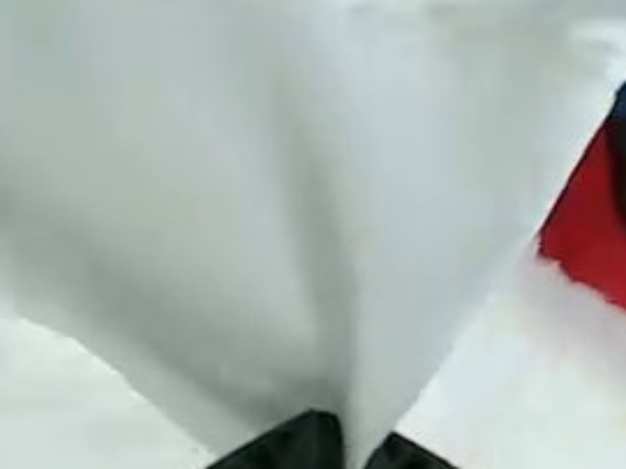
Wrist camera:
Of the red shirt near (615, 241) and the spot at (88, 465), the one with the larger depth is the spot at (88, 465).
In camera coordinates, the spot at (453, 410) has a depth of 251mm.
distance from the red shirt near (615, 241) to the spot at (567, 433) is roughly 59mm
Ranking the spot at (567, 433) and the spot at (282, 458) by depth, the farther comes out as the spot at (567, 433).
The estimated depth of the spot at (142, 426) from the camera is 250mm.
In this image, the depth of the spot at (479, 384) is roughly 250mm.
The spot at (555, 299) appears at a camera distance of 246mm.
